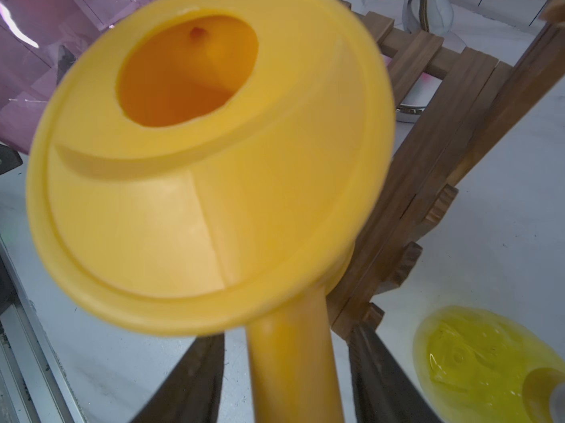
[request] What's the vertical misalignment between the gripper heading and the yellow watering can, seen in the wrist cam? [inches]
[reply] 2.6 in up
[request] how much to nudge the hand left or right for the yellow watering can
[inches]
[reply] 0.7 in to the left
